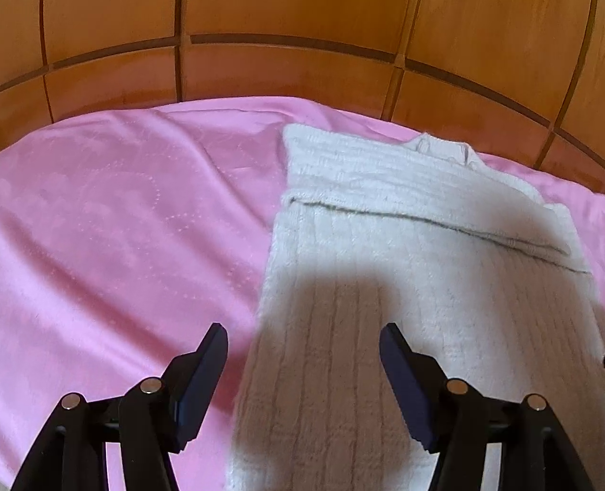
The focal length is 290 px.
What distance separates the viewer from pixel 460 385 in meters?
0.069

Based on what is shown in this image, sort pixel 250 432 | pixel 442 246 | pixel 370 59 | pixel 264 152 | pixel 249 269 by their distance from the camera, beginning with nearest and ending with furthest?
pixel 250 432, pixel 249 269, pixel 442 246, pixel 264 152, pixel 370 59

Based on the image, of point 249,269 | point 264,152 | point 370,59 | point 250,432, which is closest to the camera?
point 250,432

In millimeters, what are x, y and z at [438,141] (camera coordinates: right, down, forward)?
(210, -162, 399)

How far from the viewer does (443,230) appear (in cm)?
28.3

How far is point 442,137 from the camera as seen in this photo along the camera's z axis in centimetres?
50.5

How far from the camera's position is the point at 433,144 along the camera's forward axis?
388 millimetres

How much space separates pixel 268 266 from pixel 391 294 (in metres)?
0.095

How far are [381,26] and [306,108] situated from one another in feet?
0.653

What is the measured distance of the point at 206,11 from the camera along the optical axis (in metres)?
0.364

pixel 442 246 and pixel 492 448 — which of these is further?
pixel 442 246

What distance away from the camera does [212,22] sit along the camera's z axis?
1.248ft

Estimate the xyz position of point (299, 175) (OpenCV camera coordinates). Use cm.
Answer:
(-0.3, -7.1, 29.1)

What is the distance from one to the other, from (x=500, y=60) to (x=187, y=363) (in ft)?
2.049

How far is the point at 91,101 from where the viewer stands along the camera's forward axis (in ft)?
1.540

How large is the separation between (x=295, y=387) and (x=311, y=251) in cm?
11.2

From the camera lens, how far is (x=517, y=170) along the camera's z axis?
0.455 meters

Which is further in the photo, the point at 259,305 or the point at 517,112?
the point at 517,112

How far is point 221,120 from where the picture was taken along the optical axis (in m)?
0.415

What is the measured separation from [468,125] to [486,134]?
1.90 inches

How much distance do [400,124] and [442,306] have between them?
0.406 metres

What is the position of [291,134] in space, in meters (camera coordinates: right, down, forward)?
(-0.013, -0.134, 0.335)

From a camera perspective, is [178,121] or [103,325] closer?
[103,325]
